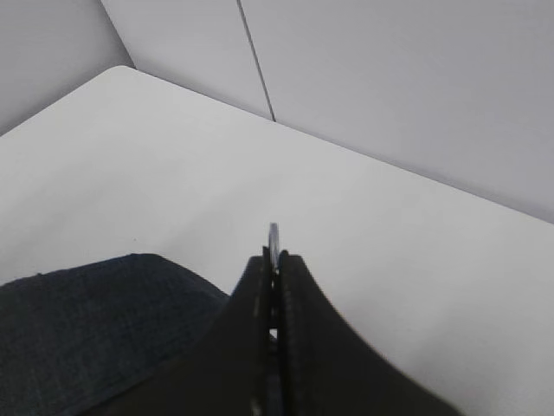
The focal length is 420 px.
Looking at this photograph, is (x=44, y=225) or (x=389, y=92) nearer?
(x=389, y=92)

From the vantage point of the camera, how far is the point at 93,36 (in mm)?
735

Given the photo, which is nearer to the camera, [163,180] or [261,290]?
[261,290]

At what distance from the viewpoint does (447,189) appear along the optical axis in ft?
1.26

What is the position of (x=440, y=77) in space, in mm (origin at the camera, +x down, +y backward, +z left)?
(-86, -320, -121)

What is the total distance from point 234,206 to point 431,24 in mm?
248

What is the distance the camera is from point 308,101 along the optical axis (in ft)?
1.50

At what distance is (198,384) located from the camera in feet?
0.21

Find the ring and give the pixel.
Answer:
(273,236)

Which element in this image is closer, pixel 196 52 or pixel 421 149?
pixel 421 149

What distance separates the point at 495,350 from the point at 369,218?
145 millimetres

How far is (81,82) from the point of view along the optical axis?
0.76 m

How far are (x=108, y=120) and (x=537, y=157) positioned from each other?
570mm

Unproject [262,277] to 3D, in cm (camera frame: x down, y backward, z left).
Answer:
(2.0, -10.0, 0.4)

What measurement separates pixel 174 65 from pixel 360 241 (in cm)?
42.1

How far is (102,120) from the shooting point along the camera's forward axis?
65.8 centimetres

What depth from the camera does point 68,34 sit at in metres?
0.71

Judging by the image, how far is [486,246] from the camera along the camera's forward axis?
334 millimetres
